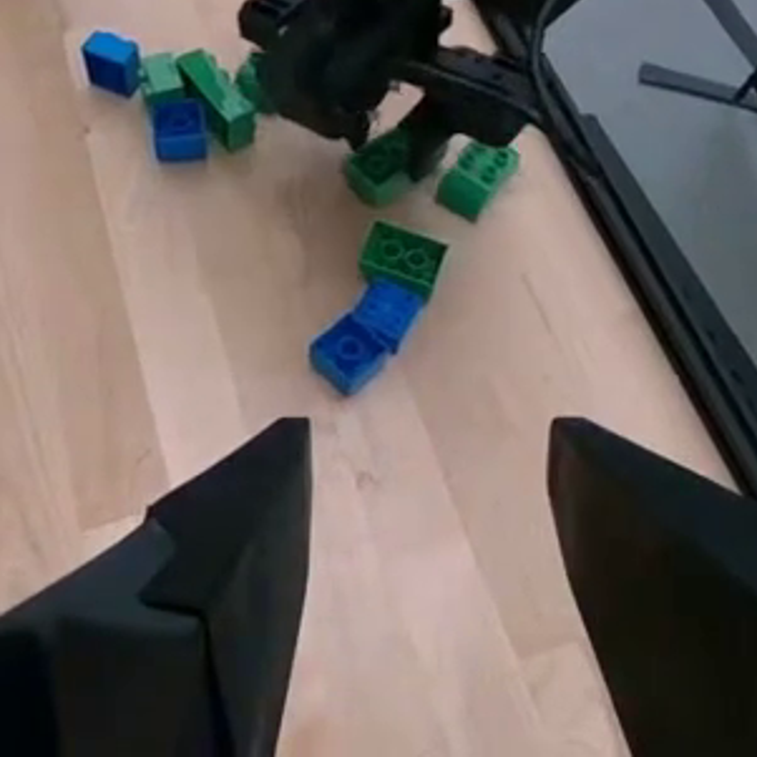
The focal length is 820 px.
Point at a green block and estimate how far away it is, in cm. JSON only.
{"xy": [403, 255], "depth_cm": 48.4}
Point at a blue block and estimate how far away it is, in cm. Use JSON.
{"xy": [348, 353], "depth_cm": 45.5}
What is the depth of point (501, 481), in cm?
44.7
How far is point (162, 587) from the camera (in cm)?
6.2
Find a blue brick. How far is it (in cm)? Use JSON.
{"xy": [174, 116], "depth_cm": 51.7}
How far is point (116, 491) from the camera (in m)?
0.423
